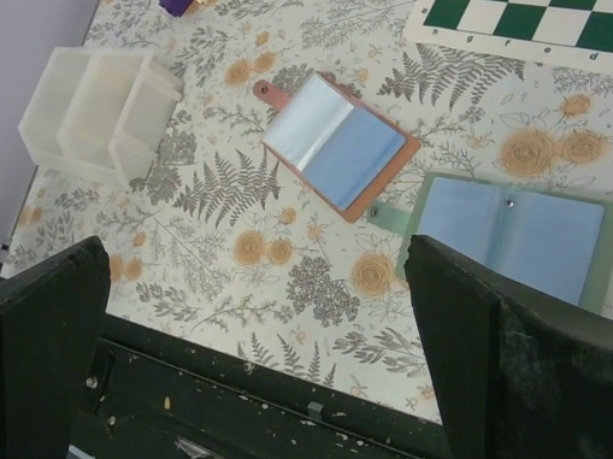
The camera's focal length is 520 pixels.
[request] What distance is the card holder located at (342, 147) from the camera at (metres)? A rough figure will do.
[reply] Looks like 0.54 m.
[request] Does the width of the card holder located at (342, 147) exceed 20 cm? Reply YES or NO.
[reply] NO
